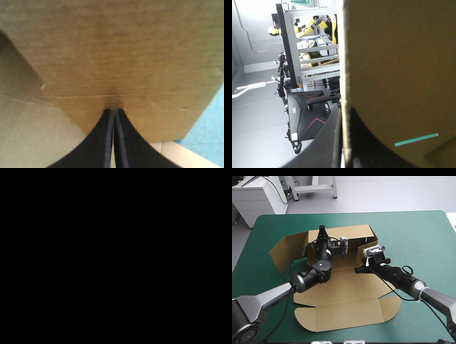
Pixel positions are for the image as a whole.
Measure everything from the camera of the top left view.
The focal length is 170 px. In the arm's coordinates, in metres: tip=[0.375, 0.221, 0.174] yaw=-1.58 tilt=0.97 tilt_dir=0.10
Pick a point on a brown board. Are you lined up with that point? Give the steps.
Brown board: at (115, 52)
Where the gripper would land, going straight down: (124, 149)
Gap right in the image: about 0.009 m (measured parallel to the ground, though from here the point appears left of the landing spot)
Gap up in the image: about 0.014 m
Image right, in the arm's axes = (cos(yaw), sin(yaw)) = (cos(-1.58), sin(-1.58)) = (-0.009, -1.000)
Image up, in the arm's axes = (-sin(yaw), cos(yaw)) = (1.000, -0.009)
Move = gap right * image right + gap up * image up = 0.009 * (-0.009, -1.000) + 0.014 * (1.000, -0.009) = (0.014, -0.009) m
New position = tip + move = (0.375, 0.221) + (0.014, -0.009) = (0.389, 0.212) m
Length of the move = sqrt(0.014^2 + (-0.009)^2) = 0.017 m
Lined up (within 0.02 m)? 0.017 < 0.02, so yes
